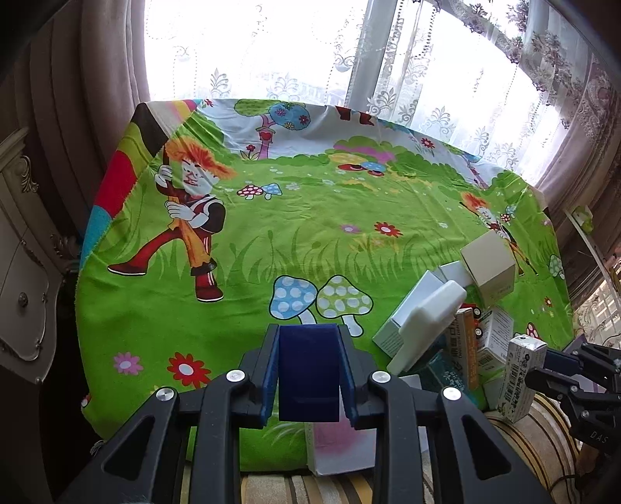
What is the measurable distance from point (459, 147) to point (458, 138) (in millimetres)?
34

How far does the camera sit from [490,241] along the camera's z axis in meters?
0.204

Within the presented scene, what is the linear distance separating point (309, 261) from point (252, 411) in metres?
0.201

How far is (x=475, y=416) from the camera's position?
49 mm

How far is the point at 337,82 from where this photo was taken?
0.502m

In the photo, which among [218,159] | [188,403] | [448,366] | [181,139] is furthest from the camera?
[218,159]

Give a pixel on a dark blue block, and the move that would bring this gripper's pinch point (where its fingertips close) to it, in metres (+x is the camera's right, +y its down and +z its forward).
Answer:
[309,372], offset (0.002, 0.014, -0.026)

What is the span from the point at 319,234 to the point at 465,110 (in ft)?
2.322

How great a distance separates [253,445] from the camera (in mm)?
139

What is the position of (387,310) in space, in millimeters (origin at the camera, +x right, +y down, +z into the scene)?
(84, 43, 234)

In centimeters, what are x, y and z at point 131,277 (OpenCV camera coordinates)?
(-15.7, 0.8, 17.4)

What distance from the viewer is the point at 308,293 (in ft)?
0.767

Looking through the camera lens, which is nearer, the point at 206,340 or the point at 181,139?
the point at 206,340

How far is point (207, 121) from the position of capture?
1.203 ft

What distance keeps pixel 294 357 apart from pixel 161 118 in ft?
1.137

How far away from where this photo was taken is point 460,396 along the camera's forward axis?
5.9cm

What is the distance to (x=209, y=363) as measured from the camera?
0.173 metres

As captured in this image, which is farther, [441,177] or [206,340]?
[441,177]
